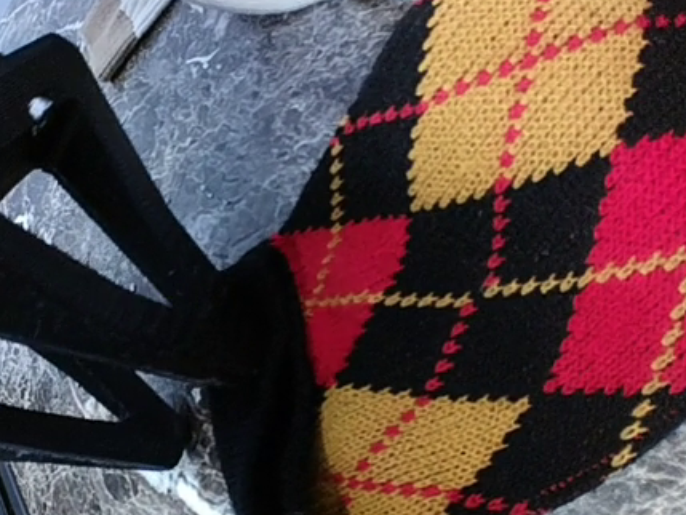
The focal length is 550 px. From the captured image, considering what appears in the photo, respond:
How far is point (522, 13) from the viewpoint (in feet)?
0.257

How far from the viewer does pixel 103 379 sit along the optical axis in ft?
0.381

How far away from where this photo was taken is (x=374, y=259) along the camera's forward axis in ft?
0.316

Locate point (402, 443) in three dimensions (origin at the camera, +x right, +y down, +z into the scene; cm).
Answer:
(1.0, 3.0, 8.4)

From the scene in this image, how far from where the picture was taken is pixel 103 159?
3.82 inches

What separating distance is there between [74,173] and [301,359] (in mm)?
59

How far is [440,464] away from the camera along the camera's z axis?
0.080 m

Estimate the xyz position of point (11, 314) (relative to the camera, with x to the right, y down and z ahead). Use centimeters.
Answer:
(-4.7, 0.8, 6.7)

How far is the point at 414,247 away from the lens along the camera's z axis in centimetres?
9.1

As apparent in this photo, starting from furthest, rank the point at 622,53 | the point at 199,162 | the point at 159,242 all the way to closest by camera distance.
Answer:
the point at 199,162, the point at 159,242, the point at 622,53

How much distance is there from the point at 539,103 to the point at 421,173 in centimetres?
2.3

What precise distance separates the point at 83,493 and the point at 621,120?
17.2 centimetres

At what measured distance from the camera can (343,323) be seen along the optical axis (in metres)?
0.098

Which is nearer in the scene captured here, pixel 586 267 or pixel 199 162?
pixel 586 267

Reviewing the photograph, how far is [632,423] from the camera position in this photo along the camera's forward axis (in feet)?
0.216

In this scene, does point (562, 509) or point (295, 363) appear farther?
point (295, 363)

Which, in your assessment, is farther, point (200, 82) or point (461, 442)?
point (200, 82)

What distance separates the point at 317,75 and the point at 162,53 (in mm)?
88

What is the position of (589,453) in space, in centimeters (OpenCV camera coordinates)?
(3.5, 2.7, 6.8)

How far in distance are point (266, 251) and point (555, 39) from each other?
69 mm

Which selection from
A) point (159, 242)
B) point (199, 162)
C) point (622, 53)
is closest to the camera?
point (622, 53)

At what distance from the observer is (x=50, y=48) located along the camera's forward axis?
0.089m

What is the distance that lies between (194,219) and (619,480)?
119 mm
